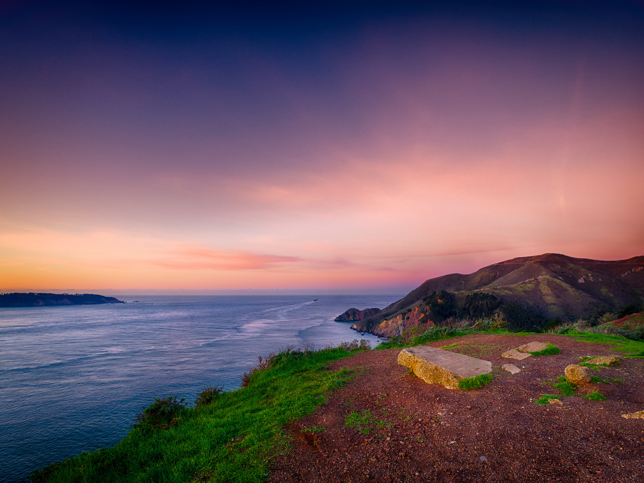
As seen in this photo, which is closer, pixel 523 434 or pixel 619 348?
pixel 523 434

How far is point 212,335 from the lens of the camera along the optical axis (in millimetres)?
40716

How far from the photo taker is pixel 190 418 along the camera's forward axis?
8028mm

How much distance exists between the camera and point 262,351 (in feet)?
97.6

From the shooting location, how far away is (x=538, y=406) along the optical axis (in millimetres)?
5306

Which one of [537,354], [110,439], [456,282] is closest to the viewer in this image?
[537,354]

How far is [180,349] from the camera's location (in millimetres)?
30102

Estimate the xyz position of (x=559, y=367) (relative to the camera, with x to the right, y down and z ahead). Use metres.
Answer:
(6.70, 3.57, 7.33)

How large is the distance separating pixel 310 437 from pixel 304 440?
0.51ft

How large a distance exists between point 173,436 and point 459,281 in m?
74.6

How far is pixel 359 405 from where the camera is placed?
6.55 meters

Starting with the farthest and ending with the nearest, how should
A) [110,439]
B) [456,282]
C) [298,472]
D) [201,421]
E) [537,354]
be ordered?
[456,282] > [110,439] > [537,354] > [201,421] > [298,472]

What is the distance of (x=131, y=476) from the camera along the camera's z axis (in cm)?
525

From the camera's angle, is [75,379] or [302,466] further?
[75,379]

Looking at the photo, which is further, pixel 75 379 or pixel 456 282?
pixel 456 282

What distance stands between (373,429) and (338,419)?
933mm

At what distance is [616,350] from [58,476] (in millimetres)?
15790

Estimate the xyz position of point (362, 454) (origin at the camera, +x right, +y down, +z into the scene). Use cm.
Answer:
(68, 356, 442)

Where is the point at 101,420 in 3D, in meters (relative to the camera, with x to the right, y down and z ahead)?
(-10.46, 8.56, 13.02)

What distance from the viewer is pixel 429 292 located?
6495 cm

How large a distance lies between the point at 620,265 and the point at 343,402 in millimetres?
78497

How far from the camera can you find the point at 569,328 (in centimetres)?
1410

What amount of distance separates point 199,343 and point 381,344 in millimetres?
28598
